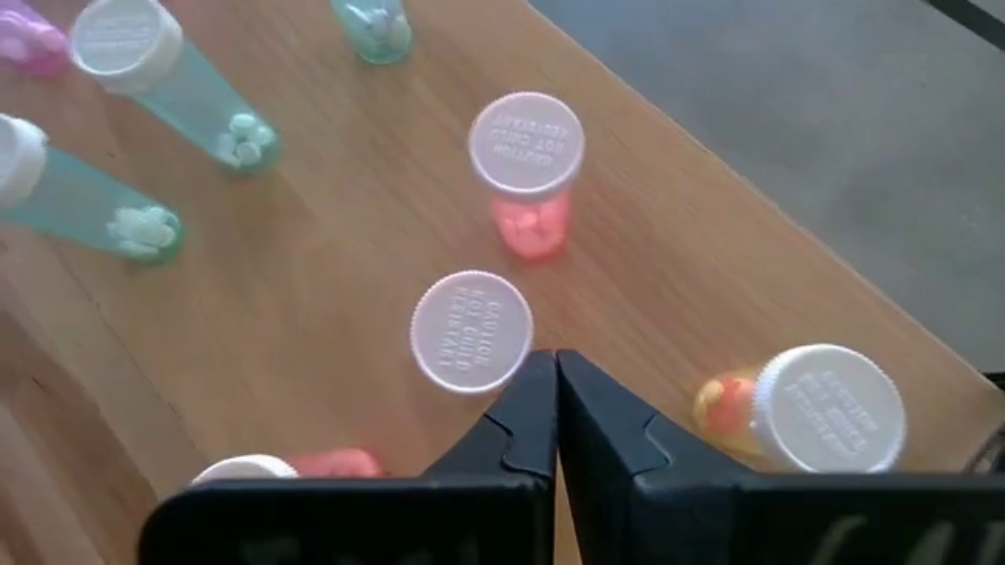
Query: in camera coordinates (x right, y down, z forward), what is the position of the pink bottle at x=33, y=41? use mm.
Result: (-190, -96, 200)
